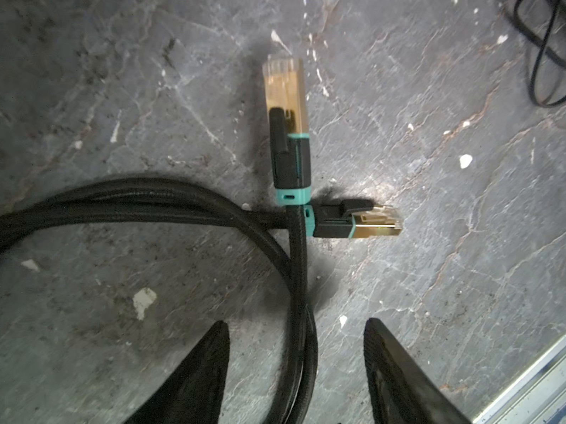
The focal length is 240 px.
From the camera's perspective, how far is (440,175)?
0.114m

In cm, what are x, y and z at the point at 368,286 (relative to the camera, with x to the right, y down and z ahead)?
(4.4, 3.5, 12.0)

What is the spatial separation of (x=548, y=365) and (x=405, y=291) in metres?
0.143

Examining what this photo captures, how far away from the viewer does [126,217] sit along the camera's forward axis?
0.090 meters

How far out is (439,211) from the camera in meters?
0.118

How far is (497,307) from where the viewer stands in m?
0.141

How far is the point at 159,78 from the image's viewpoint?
85mm

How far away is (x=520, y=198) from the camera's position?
0.417 ft

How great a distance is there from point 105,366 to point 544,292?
0.806 ft

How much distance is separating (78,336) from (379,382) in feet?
0.375

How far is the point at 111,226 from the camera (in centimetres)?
9.3

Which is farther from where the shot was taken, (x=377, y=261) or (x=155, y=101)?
(x=377, y=261)

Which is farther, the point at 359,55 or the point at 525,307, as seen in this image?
the point at 525,307

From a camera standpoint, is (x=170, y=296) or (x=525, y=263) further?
(x=525, y=263)

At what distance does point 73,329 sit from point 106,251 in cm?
3.2

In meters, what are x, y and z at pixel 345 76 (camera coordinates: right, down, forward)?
(0.026, -0.053, 0.096)

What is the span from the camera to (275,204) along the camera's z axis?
10.2cm
